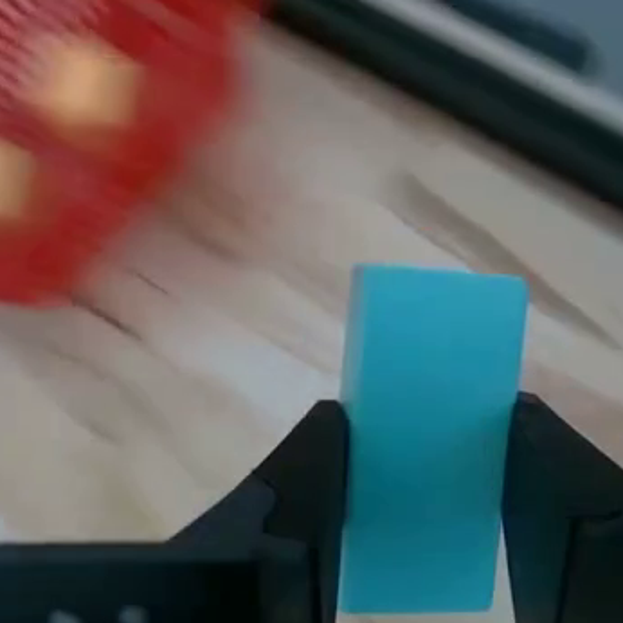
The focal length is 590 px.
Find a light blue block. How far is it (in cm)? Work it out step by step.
Position in the image: (436, 321)
Edges: (405, 612), (441, 270)
Size in the image = sqrt((441 - 405)^2 + (612 - 270)^2) = 344 px
True size ≈ 5.4 cm
Distance = focal length * true size / size in the image = 590 * 5.4 / 344 = 9.3 cm
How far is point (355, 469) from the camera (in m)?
0.092
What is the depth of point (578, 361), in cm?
21.1
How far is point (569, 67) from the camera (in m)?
0.238
